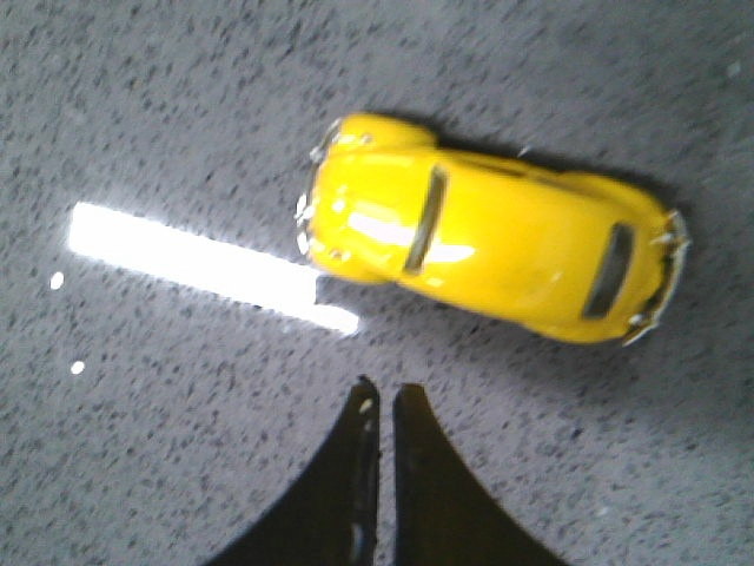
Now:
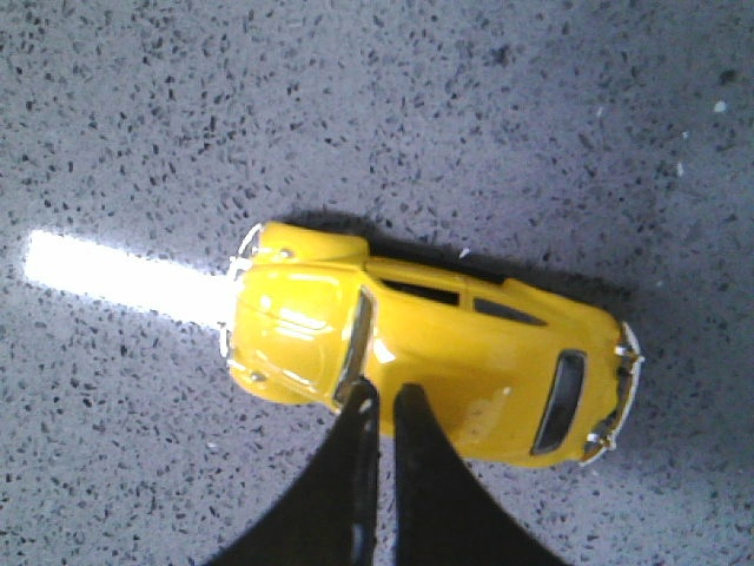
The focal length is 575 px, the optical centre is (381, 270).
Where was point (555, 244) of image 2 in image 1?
[611, 142]
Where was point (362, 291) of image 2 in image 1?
[433, 171]
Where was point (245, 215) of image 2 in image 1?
[324, 114]
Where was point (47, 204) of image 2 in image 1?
[147, 105]
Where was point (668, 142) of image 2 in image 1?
[724, 42]
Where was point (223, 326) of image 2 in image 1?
[301, 216]
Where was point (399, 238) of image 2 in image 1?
[465, 136]
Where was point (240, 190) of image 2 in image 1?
[320, 90]
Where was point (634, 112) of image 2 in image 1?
[691, 16]
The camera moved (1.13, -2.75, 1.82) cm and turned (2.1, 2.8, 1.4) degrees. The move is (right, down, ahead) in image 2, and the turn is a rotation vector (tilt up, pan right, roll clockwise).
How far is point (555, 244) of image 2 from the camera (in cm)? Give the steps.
Same point in image 1: (611, 142)
Lens distortion: small
Without the rotation = (611, 142) rotated by (-2.1, -2.8, -1.4) degrees = (575, 161)
Disparity in y = 161 − 244 = -83 px
Pixels from centre = 161 − 270 = -109 px
Depth = (focal length × move down − pixels from centre × move ahead) / disparity = (575 × (-2.75) − (-109) × 1.82) / (-83) = (-1581.25 − (-198.38)) / (-83) = -1382.87 / (-83) = 16.7 cm
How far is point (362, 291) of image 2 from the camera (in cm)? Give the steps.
Same point in image 1: (433, 171)
Lens distortion: small
Without the rotation = (433, 171) rotated by (-2.1, -2.8, -1.4) degrees = (402, 192)
Disparity in y = 192 − 291 = -99 px
Pixels from centre = 192 − 270 = -78 px
Depth = (focal length × move down − pixels from centre × move ahead) / disparity = (575 × (-2.75) − (-78) × 1.82) / (-99) = (-1581.25 − (-141.96)) / (-99) = -1439.29 / (-99) = 14.5 cm
